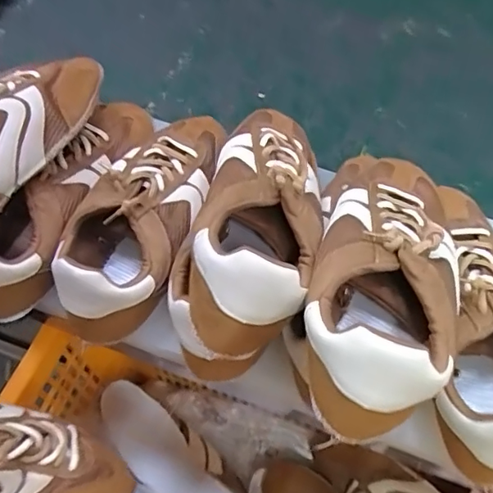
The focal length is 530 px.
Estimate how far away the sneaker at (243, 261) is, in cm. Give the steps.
Opposite edges: (303, 130), (197, 377)
Real size across the view ≈ 20.9 cm
Apparent size = √((303 - 197)² + (377 - 130)²) = 269 px
Distance from the camera = focal length · real size / apparent size = 530 · 20.9 / 269 = 41.2 cm
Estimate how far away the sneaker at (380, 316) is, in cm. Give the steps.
Opposite edges: (391, 158), (369, 441)
Real size across the view ≈ 20.8 cm
Apparent size = √((391 - 369)² + (441 - 158)²) = 284 px
Distance from the camera = focal length · real size / apparent size = 530 · 20.8 / 284 = 38.8 cm
